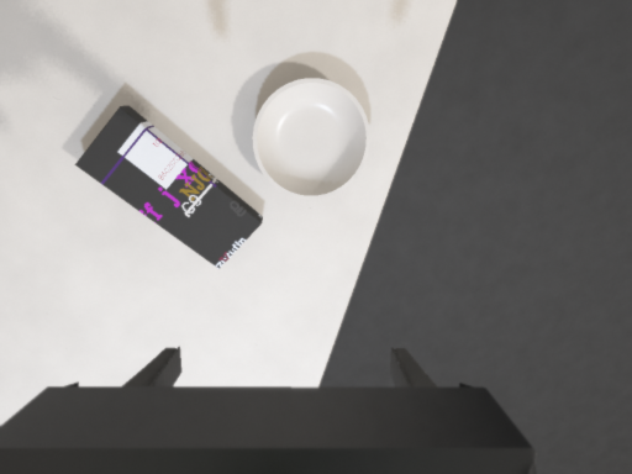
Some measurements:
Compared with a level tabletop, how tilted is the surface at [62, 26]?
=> About 0°
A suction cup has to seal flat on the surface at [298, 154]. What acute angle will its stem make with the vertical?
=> About 0°
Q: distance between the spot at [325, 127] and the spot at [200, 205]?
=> About 111 millimetres
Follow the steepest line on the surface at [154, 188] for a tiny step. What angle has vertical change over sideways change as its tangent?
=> About 0°
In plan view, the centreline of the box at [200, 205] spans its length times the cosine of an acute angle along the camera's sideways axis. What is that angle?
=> About 44°
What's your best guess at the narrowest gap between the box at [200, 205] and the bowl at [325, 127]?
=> About 28 millimetres
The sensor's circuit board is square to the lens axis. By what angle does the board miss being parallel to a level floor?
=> About 23°
